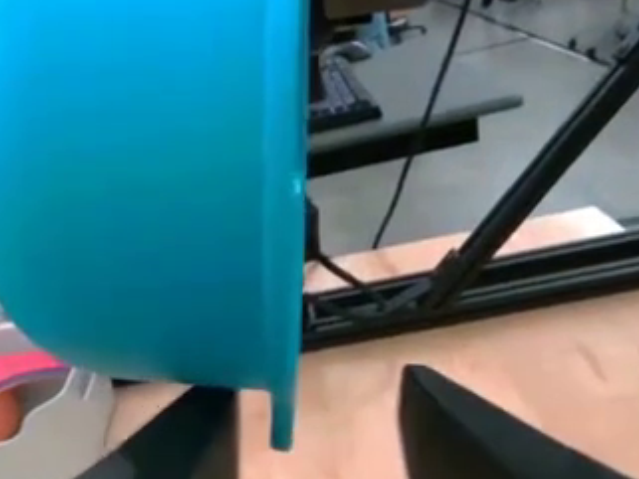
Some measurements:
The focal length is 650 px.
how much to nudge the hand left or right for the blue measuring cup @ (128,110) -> Left by 2.5 centimetres.
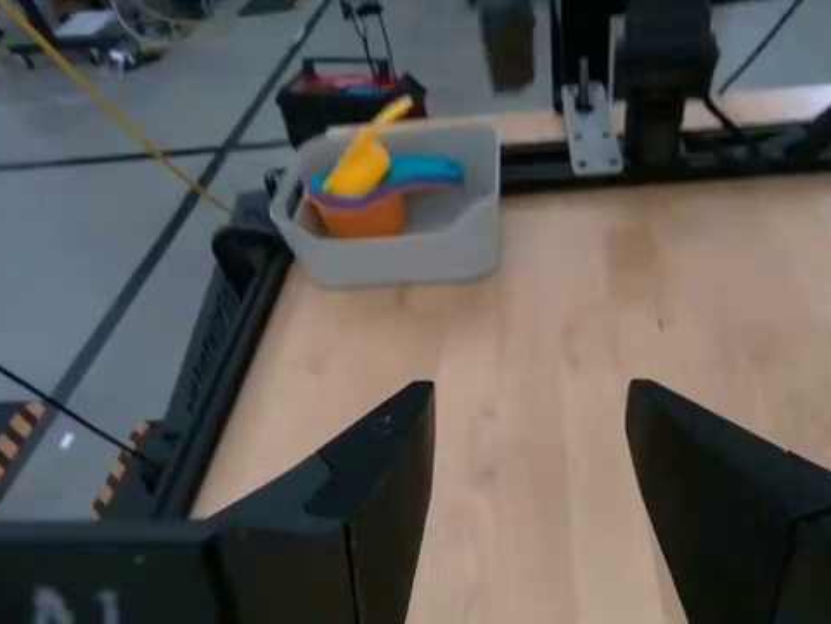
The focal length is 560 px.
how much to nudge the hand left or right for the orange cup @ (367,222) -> Left by 11.6 centimetres.
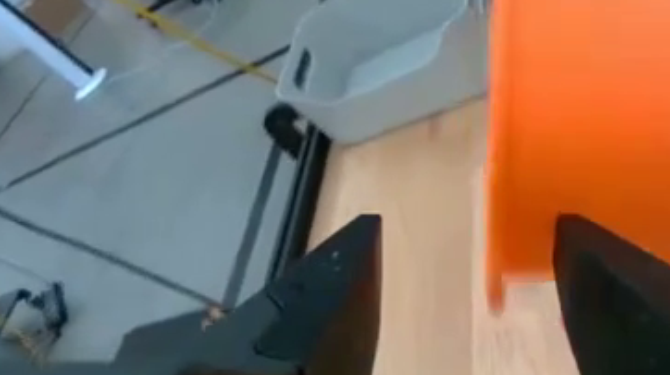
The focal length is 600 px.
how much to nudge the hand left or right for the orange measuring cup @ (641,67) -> Right by 2.7 centimetres.
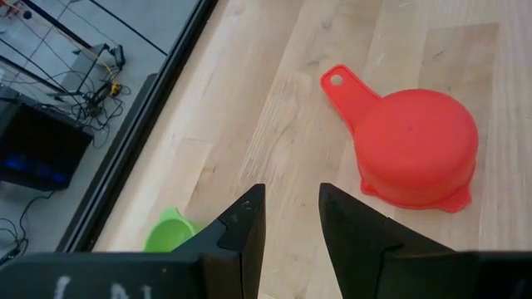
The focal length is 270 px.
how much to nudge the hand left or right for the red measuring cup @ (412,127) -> Right by 7.6 centimetres.
